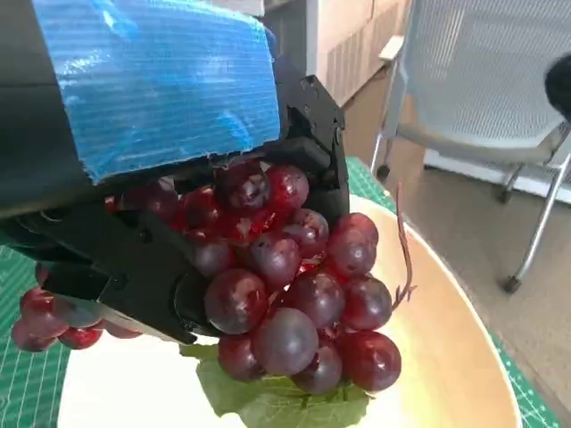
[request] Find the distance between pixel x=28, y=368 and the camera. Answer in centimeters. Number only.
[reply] 25.2
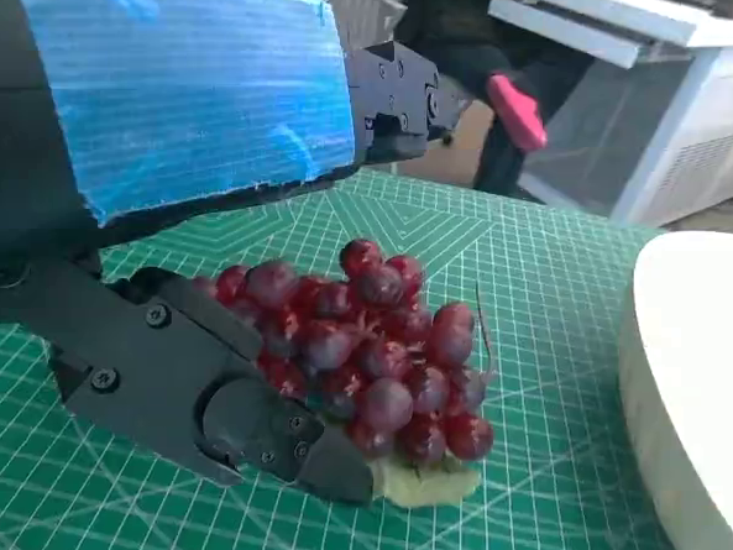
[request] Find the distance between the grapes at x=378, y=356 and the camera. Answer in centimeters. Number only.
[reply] 17.1
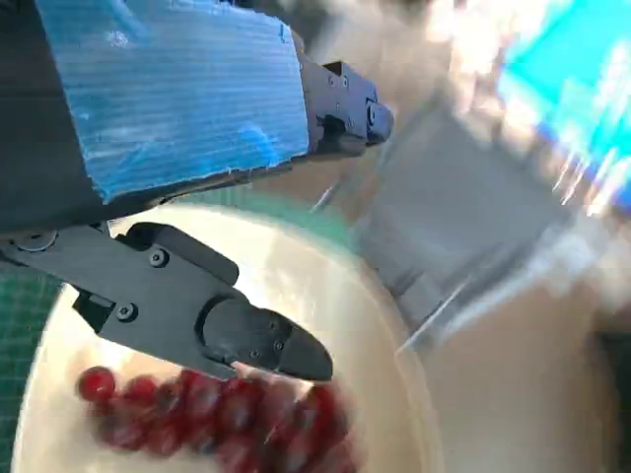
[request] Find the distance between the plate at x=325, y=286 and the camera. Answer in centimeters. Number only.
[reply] 33.4
